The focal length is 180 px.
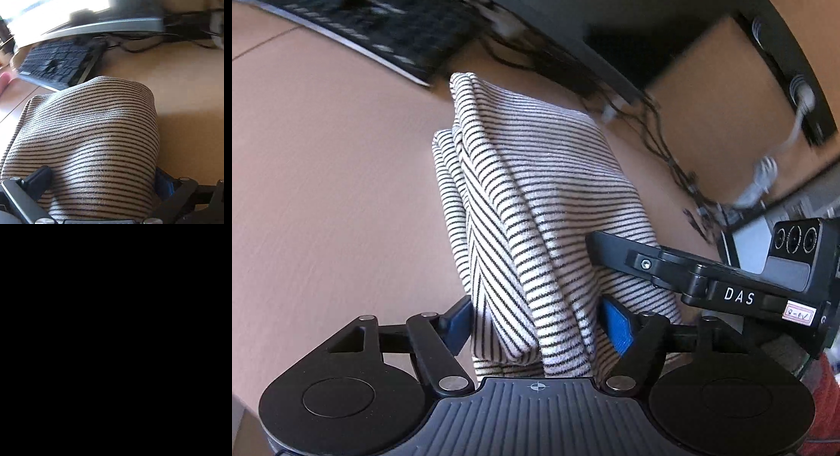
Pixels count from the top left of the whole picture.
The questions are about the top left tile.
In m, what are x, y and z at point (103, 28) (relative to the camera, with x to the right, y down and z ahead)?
(-0.010, -0.121, 0.246)

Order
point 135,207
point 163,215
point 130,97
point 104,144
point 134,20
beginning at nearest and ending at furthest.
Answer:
point 163,215, point 135,207, point 104,144, point 130,97, point 134,20

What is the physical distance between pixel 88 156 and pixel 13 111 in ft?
1.29

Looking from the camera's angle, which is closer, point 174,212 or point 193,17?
point 174,212

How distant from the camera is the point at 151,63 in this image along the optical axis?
11.80 inches

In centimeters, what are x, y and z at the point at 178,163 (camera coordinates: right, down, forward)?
(6.6, 4.9, 16.4)

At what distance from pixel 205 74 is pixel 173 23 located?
0.464ft

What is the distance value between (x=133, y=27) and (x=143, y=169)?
0.17m

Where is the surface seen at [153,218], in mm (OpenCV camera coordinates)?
(16, 39, 58)

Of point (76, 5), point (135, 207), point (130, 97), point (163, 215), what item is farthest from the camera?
point (76, 5)

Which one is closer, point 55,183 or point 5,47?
point 55,183

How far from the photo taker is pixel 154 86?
25.6 centimetres

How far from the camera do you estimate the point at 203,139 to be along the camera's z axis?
170mm

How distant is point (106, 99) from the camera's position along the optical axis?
0.519 ft

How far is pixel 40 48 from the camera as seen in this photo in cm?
52.2

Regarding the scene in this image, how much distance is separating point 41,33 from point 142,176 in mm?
477

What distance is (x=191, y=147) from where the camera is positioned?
0.17 metres

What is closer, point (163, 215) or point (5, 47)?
point (163, 215)

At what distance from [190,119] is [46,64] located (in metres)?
0.37

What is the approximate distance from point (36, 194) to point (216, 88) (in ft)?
0.74

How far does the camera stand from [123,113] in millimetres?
143

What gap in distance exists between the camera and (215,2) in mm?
255

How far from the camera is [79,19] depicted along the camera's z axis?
289mm
